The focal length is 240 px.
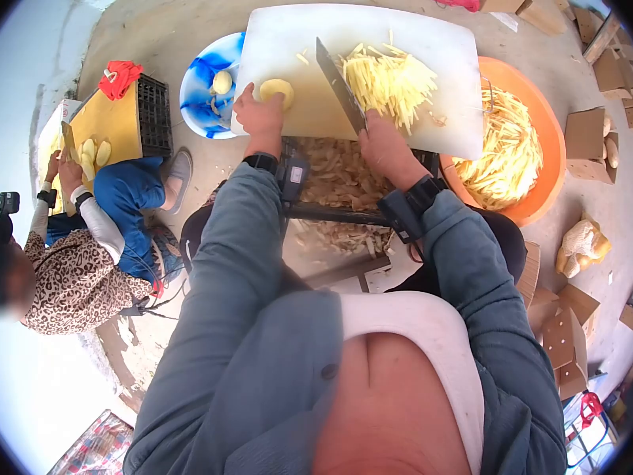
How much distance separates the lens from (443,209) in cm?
27.5

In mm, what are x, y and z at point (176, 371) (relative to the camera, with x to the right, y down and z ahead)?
(-113, 110, 152)

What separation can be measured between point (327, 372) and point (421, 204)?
235 mm

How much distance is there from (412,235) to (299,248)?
548mm

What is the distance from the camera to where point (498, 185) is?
0.532m

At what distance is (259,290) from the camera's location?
28.1cm

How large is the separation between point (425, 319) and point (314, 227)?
0.597 meters

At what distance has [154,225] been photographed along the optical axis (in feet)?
2.804

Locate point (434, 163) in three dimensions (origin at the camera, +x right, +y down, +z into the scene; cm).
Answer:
(25.2, -15.5, 45.6)

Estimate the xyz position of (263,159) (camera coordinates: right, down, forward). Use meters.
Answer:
(-0.075, -0.110, 0.329)

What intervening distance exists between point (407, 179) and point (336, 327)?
8.15 inches

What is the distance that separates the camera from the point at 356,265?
78.7cm

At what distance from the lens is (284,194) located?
1.130 feet

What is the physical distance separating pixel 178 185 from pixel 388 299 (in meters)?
0.801

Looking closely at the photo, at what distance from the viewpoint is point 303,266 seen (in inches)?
32.41

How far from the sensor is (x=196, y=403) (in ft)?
0.427

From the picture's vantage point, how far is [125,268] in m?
0.554
